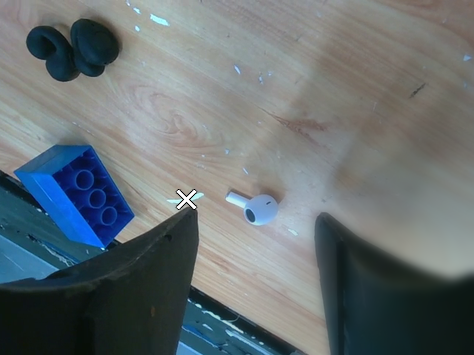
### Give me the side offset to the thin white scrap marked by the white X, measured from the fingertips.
Approximately 4.6 cm left.

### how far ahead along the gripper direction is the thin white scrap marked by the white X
Close to 3.6 cm.

